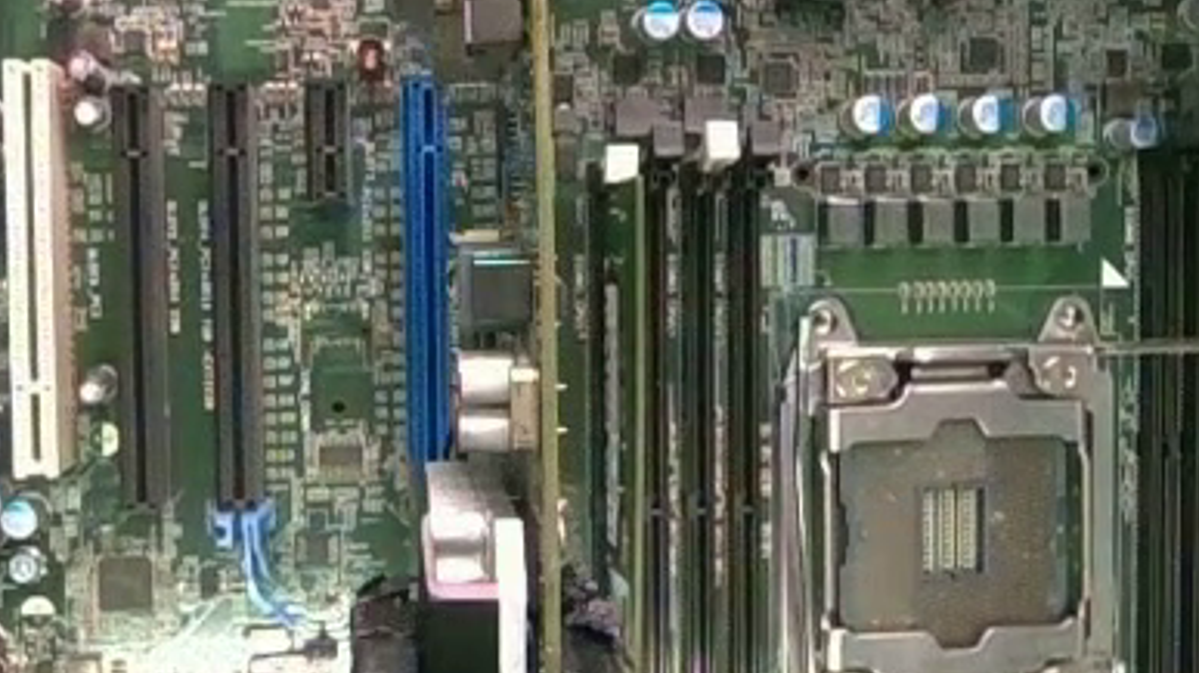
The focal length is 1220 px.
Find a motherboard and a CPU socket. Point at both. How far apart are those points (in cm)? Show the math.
Motherboard: pixel (943, 153), depth ~ 26.8 cm
CPU socket: pixel (943, 472), depth ~ 26.9 cm
Gap across the image ~ 7.1 cm
Depth gap = 26.9 - 26.8 = 0.1 cm
Total distance = sqrt(gap across the image**2 + depth gap**2) = sqrt(7.1**2 + 0.1**2) = 7.1 cm
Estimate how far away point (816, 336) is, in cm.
26.8
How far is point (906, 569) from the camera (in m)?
0.270
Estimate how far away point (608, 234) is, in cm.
25.2
